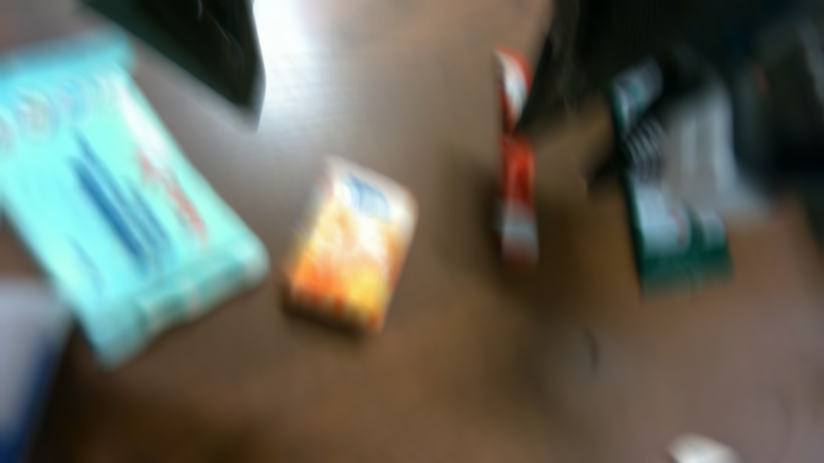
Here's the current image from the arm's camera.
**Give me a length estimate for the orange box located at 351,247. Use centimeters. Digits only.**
7.4

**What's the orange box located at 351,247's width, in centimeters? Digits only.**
5.2

